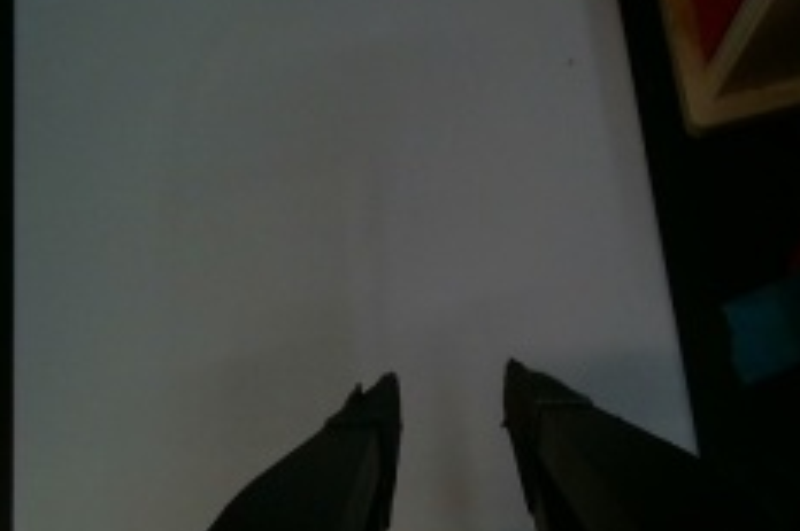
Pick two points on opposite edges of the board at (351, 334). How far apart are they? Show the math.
Actual span ≈ 29.1 cm
Edge pixels: (15, 334), (674, 334)
Apparent span = 674 − 15 = 659 px
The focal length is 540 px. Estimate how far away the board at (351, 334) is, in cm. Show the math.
Distance = focal length × actual span / apparent span = 540 × 29.1 / 659 = 23.8 cm
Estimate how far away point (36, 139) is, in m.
0.259
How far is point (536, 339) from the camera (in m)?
0.221
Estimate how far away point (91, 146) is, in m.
0.255
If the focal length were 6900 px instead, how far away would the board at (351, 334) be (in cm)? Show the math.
Distance = focal length × actual span / apparent span = 6900 × 29.1 / 659 = 304.7 cm
